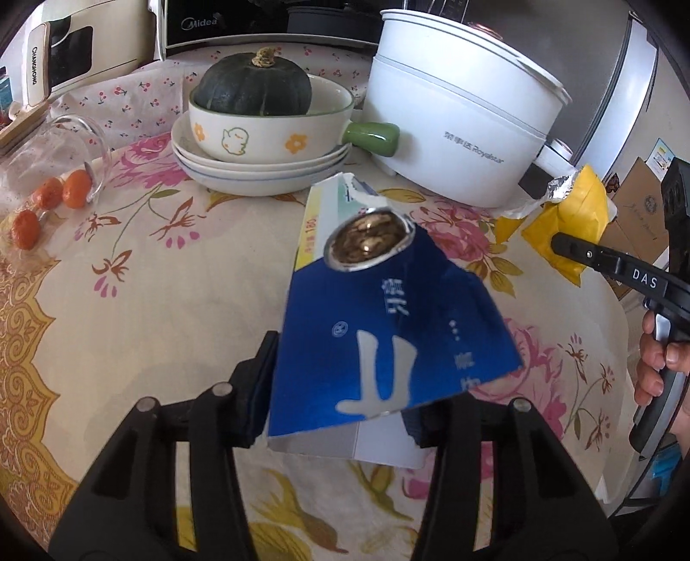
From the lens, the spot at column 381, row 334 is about 7 cm away.
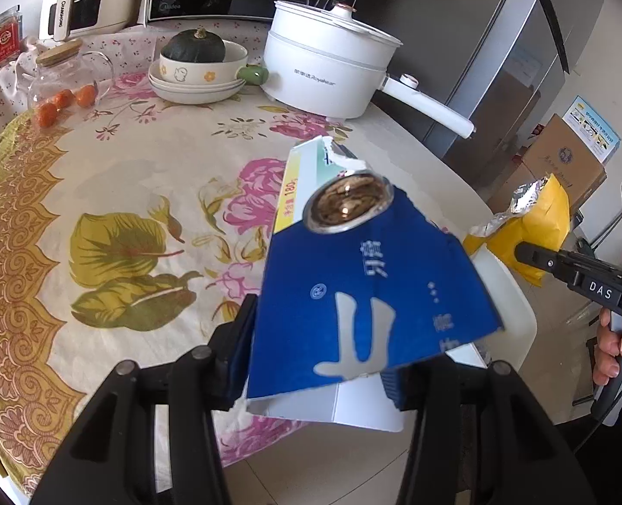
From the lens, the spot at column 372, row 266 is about 8 cm away.
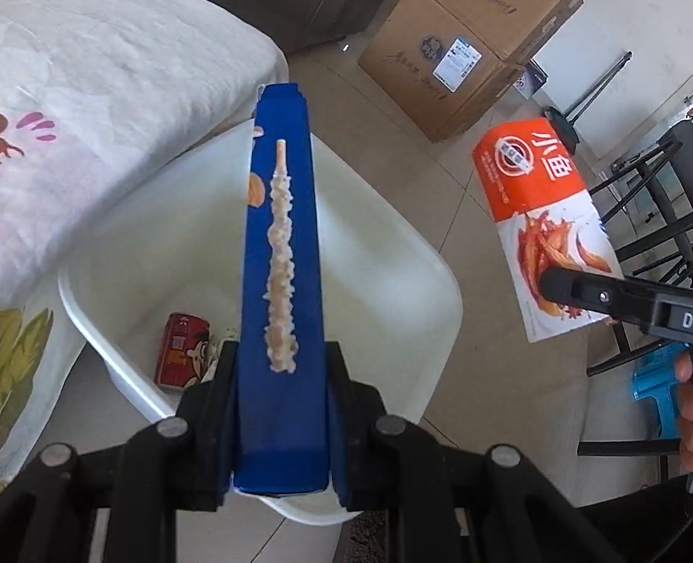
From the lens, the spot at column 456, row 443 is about 59 cm away.
